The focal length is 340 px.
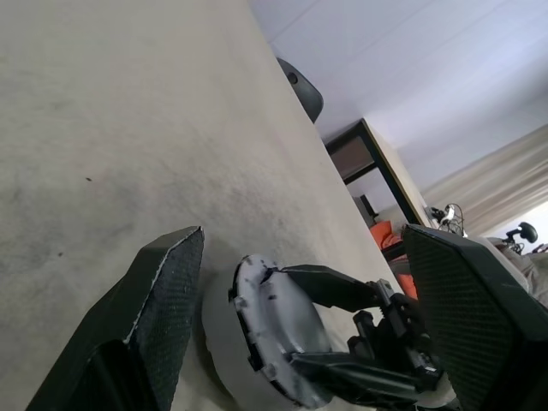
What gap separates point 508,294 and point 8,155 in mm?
164

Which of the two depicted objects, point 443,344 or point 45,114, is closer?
point 443,344

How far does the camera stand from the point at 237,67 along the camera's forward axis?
17.44 inches

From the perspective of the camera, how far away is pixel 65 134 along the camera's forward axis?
152 mm

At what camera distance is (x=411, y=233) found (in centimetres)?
10.1

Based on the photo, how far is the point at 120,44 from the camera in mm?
233

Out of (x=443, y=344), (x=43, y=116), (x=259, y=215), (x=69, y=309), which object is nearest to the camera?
(x=443, y=344)

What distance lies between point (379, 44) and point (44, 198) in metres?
1.081

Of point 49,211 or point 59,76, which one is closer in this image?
point 49,211

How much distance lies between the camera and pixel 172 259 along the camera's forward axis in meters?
0.078

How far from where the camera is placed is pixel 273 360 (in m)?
0.158

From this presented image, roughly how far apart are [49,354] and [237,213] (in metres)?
0.161

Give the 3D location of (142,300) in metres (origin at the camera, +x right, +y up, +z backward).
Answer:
(-0.025, -0.018, -0.063)

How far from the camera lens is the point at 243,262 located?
0.193 metres

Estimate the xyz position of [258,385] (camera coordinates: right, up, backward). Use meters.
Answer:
(-0.008, -0.084, -0.153)

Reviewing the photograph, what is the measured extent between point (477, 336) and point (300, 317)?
0.144 meters

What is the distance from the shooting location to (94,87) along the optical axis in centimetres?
18.5

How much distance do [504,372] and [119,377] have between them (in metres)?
0.071

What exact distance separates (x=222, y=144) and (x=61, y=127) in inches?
5.83

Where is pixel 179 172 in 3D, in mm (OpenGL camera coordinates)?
(-61, 22, -213)

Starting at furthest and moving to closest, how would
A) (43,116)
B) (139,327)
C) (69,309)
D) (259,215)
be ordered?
(259,215) > (43,116) > (69,309) > (139,327)

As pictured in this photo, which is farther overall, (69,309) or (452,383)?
(69,309)

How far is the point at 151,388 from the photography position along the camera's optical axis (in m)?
0.064
